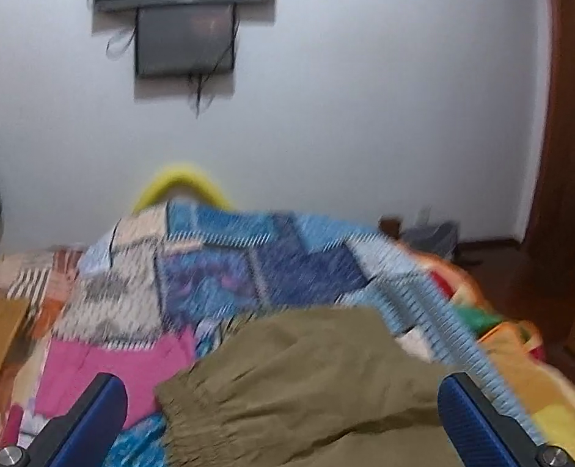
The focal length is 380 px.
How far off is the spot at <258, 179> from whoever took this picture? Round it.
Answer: 5 ft, roughly.
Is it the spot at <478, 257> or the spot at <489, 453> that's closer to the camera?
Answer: The spot at <489, 453> is nearer.
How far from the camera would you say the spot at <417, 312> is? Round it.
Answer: Roughly 2 ft.
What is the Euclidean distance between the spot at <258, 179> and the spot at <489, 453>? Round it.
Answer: About 5 ft, straight-line.
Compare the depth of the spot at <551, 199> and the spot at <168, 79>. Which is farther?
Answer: The spot at <551, 199> is farther.
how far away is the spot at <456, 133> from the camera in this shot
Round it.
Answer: Looks like 6 ft.
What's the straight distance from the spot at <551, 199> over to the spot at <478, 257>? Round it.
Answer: roughly 2 ft
